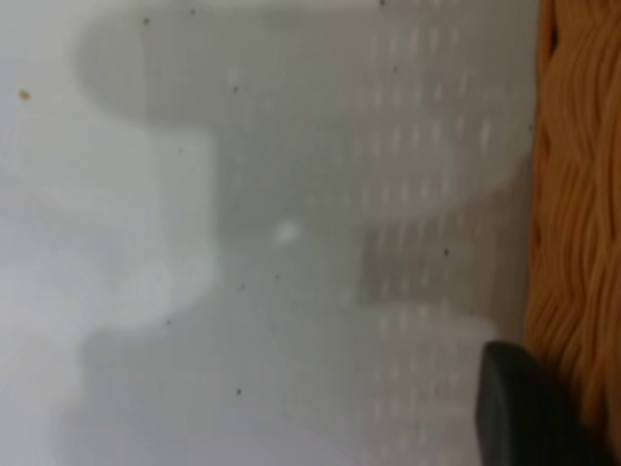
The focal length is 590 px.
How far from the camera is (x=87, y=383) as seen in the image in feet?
0.540

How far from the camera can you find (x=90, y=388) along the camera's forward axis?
0.165 m

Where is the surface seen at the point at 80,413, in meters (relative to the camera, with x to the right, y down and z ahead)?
(-0.066, 0.048, 0.166)

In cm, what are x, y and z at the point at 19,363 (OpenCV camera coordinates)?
(-8.0, 3.3, 16.2)

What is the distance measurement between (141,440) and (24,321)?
46mm

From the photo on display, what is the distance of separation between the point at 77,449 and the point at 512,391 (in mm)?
123

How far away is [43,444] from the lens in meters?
0.167

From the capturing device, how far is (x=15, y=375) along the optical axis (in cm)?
16.6

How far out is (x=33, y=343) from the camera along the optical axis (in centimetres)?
16.1

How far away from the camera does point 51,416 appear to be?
0.165m

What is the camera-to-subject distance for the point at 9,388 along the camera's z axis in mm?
167

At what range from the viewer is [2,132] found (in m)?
0.154

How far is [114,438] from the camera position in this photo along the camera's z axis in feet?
0.552

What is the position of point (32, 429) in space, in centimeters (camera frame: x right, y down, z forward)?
(-7.9, 5.2, 16.6)
